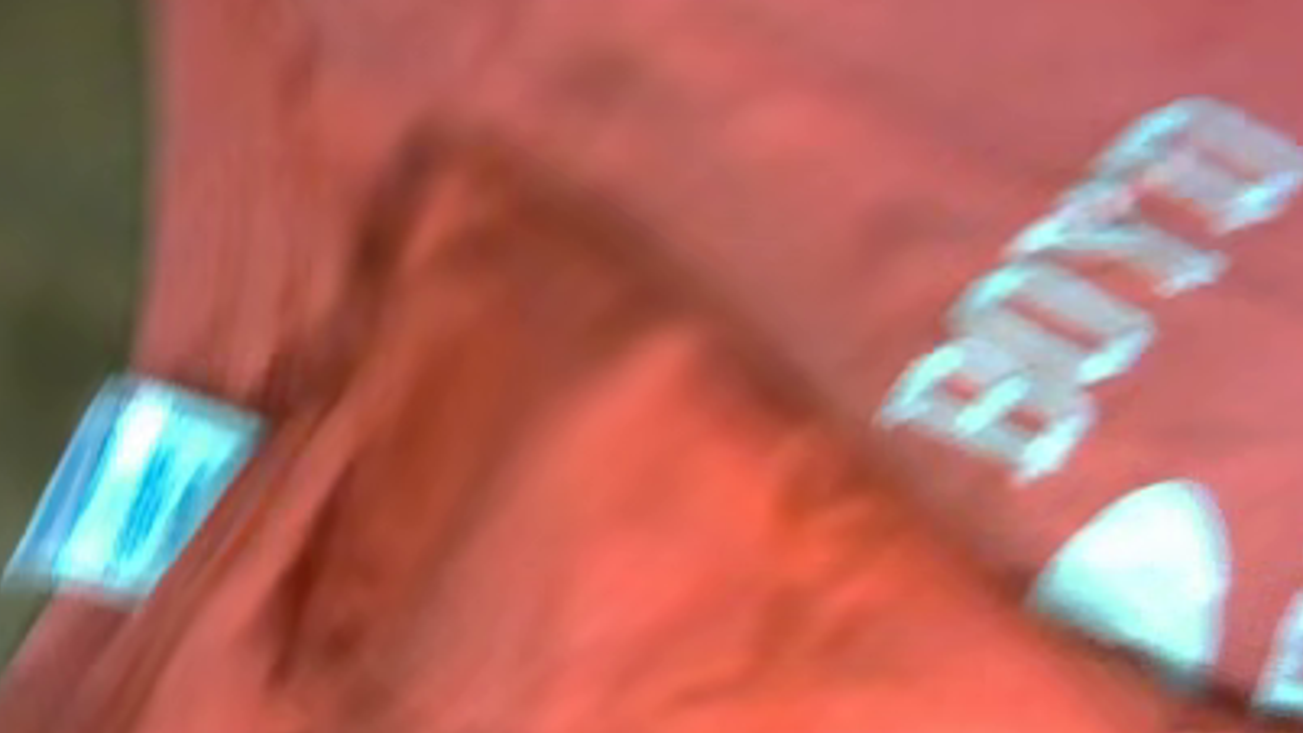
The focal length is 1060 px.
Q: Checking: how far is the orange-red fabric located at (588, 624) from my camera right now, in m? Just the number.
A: 0.210
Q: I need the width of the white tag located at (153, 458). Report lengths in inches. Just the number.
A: 1.0
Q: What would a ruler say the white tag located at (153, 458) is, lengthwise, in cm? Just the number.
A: 4.0
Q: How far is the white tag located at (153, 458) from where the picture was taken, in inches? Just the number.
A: 7.4
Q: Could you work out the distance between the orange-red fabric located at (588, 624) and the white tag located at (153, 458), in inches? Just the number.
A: 3.5
